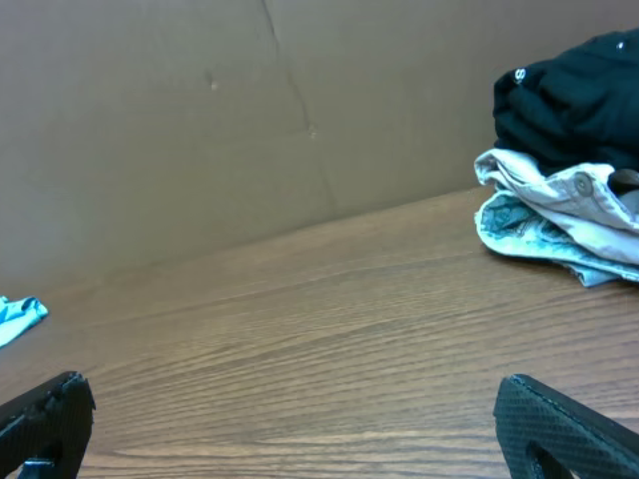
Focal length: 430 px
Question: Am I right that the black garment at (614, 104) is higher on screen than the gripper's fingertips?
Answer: yes

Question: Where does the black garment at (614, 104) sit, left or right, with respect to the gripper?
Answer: right

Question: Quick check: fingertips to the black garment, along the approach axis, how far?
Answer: 25.2 cm

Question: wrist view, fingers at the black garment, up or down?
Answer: up

